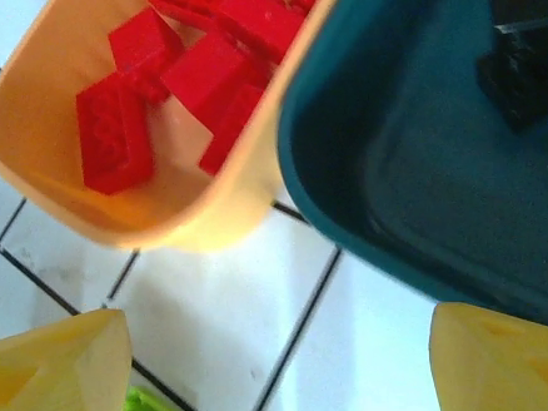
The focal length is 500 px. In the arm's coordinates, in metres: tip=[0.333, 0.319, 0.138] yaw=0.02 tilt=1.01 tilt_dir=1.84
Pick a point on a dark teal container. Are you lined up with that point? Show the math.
Dark teal container: pixel (404, 164)
Where the gripper would land if lowered straight down: (394, 374)
Error right in the image ≈ 0.018 m
Error up in the image ≈ 0.086 m
Image right, in the arm's axes = (cos(yaw), sin(yaw)) = (cos(0.02), sin(0.02)) = (1.000, 0.020)
Image up, in the arm's axes = (-sin(yaw), cos(yaw)) = (-0.020, 1.000)
Move = error right · image right + error up · image up = 0.018 · (1.000, 0.020) + 0.086 · (-0.020, 1.000) = (0.016, 0.086) m
Goal = tip + move = (0.333, 0.319) + (0.016, 0.086) = (0.349, 0.405) m
Length of the move = √(0.016² + 0.086²) = 0.087 m
Lined up (within 0.02 m)? 0.087 ≥ 0.02, so no
